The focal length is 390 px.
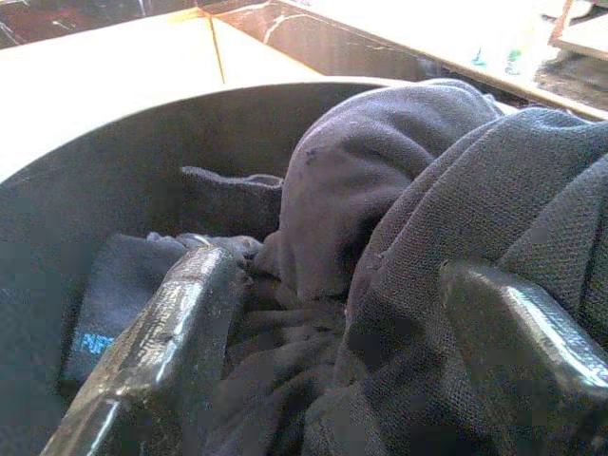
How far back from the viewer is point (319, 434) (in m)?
0.130

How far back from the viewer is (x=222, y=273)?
87 millimetres

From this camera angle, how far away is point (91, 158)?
219mm

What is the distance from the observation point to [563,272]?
8.3 centimetres

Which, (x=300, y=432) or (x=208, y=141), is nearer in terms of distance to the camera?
(x=300, y=432)

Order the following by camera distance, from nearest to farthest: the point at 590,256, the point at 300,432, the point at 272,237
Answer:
the point at 590,256 < the point at 300,432 < the point at 272,237

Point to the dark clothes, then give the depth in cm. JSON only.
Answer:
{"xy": [380, 189], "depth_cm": 15.5}

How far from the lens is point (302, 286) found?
0.196 metres

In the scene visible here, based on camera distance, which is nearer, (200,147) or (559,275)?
(559,275)

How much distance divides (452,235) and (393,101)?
0.285 feet

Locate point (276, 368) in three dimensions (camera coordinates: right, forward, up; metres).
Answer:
(-0.014, 0.175, -0.063)

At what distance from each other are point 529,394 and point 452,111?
0.129 meters

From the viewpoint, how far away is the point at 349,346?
0.135m

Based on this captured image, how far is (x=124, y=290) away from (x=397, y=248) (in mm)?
180

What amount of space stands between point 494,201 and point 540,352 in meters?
0.055

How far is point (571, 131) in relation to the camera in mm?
103

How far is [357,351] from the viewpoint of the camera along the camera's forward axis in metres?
0.133

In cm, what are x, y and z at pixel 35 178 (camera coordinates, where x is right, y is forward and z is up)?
(-14.1, 20.0, 2.6)
